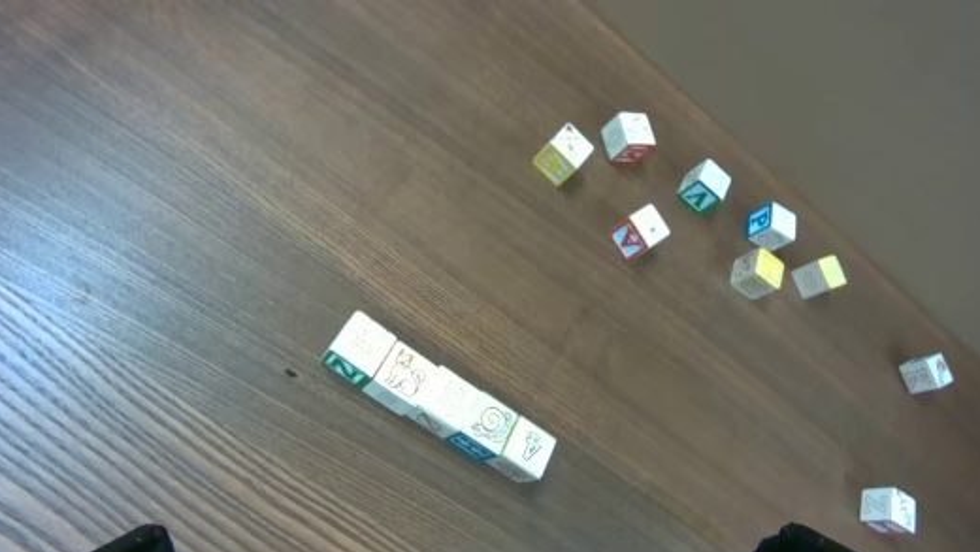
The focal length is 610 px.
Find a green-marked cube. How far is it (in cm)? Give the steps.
Position in the image: (357, 351)
Edge pixels: (341, 376), (376, 324)
Size in pixels = √((376 - 341)² + (376 - 324)²) = 63 px
True size ≈ 3.7 cm
Depth = focal length × true size / size in pixels = 610 × 3.7 / 63 = 35.8 cm
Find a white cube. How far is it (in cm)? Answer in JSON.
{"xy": [888, 507], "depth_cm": 51.6}
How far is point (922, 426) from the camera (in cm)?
60.9
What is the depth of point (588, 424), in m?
0.438
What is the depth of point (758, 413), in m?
0.516
